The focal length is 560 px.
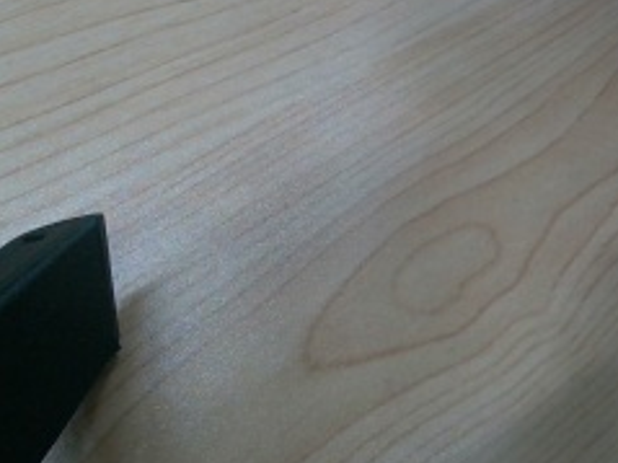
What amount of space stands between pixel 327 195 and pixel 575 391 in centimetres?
5.7

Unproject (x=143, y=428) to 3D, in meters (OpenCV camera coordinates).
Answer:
(-0.026, 0.031, 0.091)

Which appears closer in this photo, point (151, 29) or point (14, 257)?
point (14, 257)

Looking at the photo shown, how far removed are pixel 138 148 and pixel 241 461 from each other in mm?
62

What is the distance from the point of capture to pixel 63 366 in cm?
7.2

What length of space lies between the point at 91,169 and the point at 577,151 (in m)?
0.100

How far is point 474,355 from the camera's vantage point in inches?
3.85

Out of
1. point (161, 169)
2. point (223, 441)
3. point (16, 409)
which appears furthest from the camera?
point (161, 169)

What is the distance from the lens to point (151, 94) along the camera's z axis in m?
0.119

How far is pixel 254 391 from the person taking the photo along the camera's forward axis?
0.094 meters

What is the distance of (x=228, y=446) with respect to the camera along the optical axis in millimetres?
91

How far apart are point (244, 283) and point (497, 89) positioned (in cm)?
7.1

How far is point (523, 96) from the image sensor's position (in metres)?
0.123

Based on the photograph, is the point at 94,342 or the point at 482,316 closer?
the point at 94,342

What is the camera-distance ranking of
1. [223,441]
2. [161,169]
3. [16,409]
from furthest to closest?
[161,169], [223,441], [16,409]

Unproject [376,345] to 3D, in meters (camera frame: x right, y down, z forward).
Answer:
(0.012, 0.020, 0.098)

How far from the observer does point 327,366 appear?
9.6 cm

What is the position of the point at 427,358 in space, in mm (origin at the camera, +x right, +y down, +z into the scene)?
(21, 22, 97)

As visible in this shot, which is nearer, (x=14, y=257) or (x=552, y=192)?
(x=14, y=257)

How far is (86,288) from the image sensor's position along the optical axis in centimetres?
7.7

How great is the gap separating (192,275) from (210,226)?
0.010 metres

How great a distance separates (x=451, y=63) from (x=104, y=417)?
10.0cm

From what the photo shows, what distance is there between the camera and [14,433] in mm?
65
